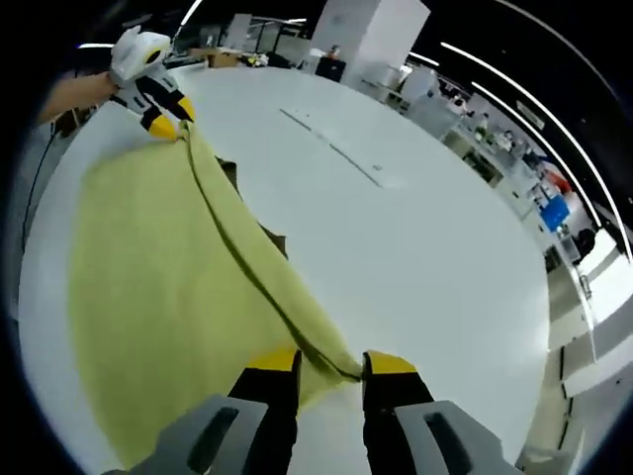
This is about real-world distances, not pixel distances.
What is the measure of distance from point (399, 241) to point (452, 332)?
0.367 ft

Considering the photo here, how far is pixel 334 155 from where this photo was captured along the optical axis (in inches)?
11.29

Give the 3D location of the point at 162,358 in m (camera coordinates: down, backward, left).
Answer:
(0.065, -0.089, 0.103)

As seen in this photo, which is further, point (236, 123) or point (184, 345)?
point (236, 123)

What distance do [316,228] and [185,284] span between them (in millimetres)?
123

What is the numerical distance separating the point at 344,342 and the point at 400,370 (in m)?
0.053

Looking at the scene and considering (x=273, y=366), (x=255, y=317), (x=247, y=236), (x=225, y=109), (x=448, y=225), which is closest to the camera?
(x=273, y=366)

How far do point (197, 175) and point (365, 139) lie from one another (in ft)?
1.069

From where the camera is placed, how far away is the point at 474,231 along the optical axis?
0.998 feet

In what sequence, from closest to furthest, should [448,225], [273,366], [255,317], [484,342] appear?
[273,366], [255,317], [484,342], [448,225]

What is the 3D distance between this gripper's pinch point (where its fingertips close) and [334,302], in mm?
34

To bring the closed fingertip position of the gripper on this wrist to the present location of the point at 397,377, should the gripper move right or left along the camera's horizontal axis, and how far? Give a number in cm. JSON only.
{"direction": "right", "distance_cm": 1.9}

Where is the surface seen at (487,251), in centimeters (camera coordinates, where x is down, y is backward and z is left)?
(-0.4, -28.3, -27.2)

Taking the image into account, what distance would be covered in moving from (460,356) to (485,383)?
0.056 meters

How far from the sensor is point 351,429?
102 mm

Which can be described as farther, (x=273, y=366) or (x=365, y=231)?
(x=365, y=231)

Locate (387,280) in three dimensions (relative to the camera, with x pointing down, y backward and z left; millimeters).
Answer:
(24, -182, -54)

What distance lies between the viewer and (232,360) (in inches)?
4.02

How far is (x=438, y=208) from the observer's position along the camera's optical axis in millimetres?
298

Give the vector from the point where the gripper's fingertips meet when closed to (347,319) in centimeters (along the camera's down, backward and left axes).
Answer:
(-0.7, -2.2, -0.4)

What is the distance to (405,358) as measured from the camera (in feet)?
0.469

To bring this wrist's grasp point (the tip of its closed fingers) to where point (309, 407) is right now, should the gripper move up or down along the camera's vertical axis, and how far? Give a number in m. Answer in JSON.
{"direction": "down", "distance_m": 0.041}

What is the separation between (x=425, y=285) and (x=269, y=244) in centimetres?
15.3

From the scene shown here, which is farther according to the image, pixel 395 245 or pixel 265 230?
pixel 395 245

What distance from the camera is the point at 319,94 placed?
54.1cm

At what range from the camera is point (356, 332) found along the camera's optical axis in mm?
145

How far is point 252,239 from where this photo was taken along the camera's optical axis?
0.150 meters
